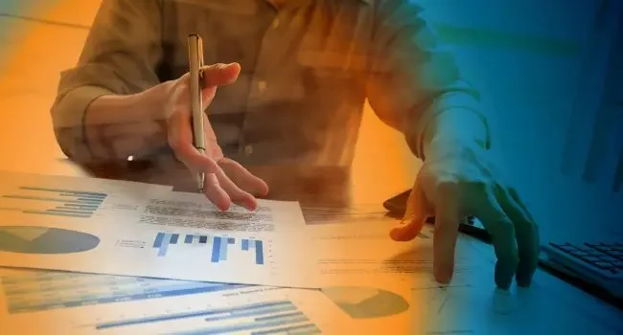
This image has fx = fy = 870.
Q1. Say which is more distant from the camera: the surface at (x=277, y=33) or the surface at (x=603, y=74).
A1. surface at (x=277, y=33)

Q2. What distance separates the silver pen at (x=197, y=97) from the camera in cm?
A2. 74

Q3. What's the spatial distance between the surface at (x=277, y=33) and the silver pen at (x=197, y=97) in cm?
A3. 13

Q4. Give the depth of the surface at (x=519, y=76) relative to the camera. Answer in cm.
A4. 74

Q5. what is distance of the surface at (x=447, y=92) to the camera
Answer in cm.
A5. 77

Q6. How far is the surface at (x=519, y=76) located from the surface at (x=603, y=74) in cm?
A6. 7

